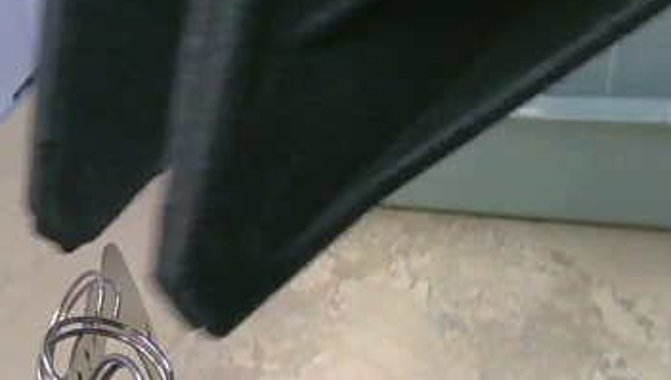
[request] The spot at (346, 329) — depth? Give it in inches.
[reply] ~22.1 inches
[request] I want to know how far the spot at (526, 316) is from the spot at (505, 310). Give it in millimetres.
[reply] ~14 millimetres
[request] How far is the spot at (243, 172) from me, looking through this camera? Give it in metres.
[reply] ~0.096 metres
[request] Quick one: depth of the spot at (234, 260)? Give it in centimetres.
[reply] ~9.8 centimetres
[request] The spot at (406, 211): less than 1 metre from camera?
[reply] yes
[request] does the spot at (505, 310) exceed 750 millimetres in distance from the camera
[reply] no
